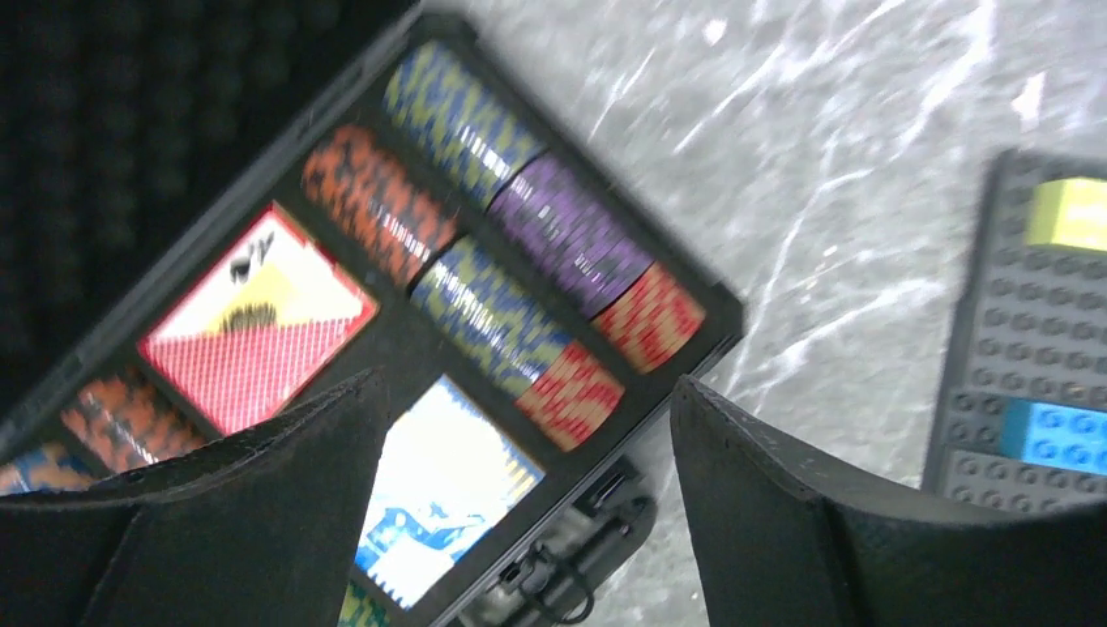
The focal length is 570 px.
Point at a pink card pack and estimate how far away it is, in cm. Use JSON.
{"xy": [253, 333], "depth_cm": 25.0}
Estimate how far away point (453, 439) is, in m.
0.254
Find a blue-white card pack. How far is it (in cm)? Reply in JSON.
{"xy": [443, 502], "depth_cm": 25.5}
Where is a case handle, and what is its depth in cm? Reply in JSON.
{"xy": [576, 555], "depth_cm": 29.7}
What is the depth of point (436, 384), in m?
0.257
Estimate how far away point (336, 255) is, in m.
0.258
